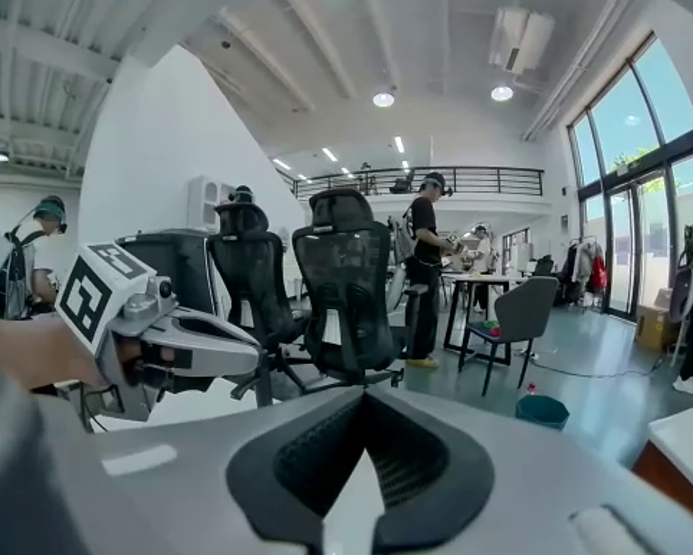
- measured depth of point (x=409, y=291): 1.02 m
- farther from viewpoint point (x=248, y=99) vs point (x=545, y=156): point (x=248, y=99)
- point (x=183, y=236) or point (x=537, y=122) in front: point (x=183, y=236)
- point (x=219, y=388) / point (x=183, y=236) distance: 1.02 m
- point (x=219, y=388) depth from viewpoint: 0.55 m
